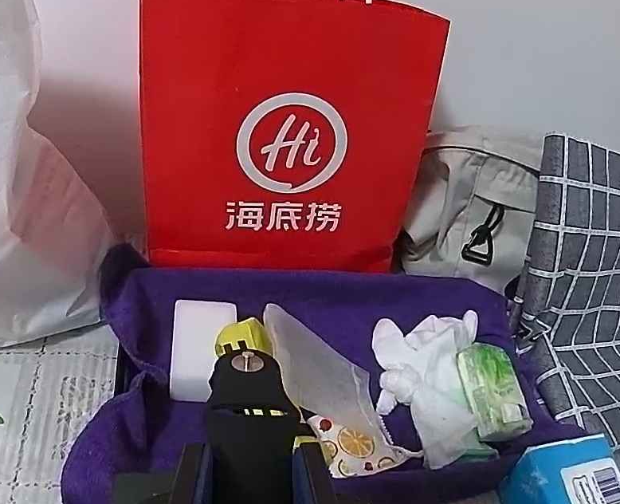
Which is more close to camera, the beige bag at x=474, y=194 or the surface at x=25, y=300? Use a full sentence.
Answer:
Comparing the beige bag at x=474, y=194 and the surface at x=25, y=300, the smaller distance from the camera belongs to the surface at x=25, y=300.
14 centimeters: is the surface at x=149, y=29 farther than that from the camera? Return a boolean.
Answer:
True
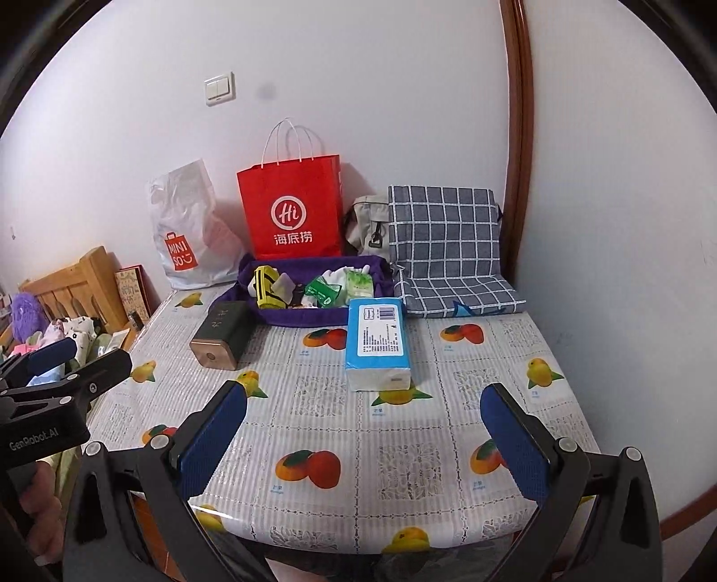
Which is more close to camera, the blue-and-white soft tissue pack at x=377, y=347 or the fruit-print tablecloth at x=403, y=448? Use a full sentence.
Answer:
Comparing the blue-and-white soft tissue pack at x=377, y=347 and the fruit-print tablecloth at x=403, y=448, the smaller distance from the camera belongs to the fruit-print tablecloth.
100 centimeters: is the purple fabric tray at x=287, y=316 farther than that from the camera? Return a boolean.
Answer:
False
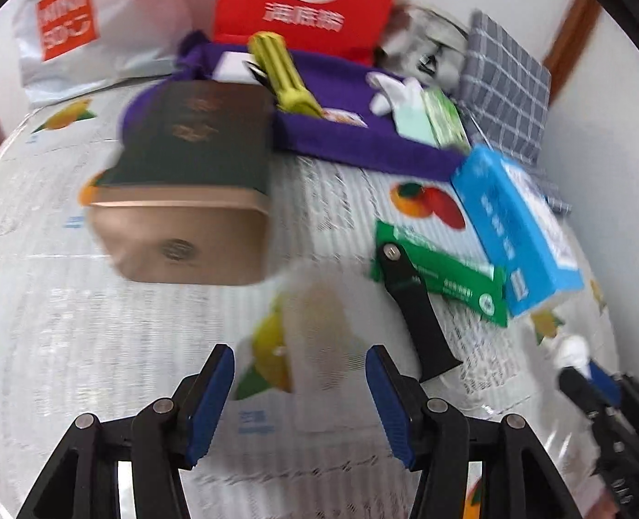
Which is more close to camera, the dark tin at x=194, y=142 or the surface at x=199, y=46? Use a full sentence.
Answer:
Comparing the dark tin at x=194, y=142 and the surface at x=199, y=46, the smaller distance from the camera belongs to the dark tin at x=194, y=142.
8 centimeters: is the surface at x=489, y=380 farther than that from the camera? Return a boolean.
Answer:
True
